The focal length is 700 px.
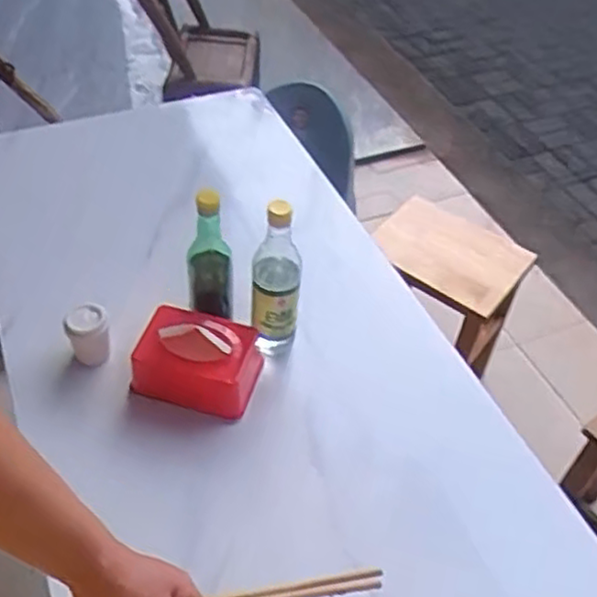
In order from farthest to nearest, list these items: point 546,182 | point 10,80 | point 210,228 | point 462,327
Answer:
point 546,182 → point 10,80 → point 462,327 → point 210,228

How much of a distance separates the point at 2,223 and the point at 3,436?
101.8cm

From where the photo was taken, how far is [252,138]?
1459 millimetres

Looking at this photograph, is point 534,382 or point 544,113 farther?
point 544,113

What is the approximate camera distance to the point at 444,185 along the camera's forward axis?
7.627 ft

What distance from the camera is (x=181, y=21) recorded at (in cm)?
253.0

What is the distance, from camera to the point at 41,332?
1345 millimetres

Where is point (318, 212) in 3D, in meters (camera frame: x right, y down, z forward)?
(0.038, -0.162, 1.315)

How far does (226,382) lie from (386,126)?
2.132m

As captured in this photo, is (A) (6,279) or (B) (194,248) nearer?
(B) (194,248)

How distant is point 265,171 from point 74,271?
1.405 ft

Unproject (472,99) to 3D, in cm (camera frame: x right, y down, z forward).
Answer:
(66.5, -76.2, 269.1)

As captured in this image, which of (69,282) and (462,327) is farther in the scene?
(462,327)

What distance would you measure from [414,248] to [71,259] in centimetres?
73.3

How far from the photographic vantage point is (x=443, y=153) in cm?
266.0

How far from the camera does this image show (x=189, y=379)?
0.881m

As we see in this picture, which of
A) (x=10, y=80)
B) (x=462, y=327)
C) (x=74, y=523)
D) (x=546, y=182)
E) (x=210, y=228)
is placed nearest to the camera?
(x=74, y=523)

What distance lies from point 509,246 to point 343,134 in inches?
27.06

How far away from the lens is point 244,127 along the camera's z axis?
1471 mm

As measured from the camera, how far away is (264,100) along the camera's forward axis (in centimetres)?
148.4

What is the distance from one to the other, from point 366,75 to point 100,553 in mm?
2548

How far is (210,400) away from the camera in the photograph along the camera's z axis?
0.888 meters

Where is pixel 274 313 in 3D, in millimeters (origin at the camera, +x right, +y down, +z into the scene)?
(-32, 19, 939)
